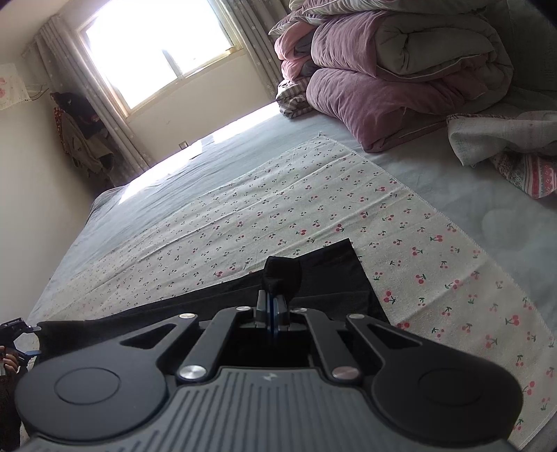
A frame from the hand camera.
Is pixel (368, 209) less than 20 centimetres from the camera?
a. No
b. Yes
a.
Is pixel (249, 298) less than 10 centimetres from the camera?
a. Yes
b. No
b.
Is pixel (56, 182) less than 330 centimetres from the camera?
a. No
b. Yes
b.
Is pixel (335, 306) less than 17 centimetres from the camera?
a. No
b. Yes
a.
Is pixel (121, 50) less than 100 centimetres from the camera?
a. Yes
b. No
b.
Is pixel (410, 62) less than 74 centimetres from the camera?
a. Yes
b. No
a.
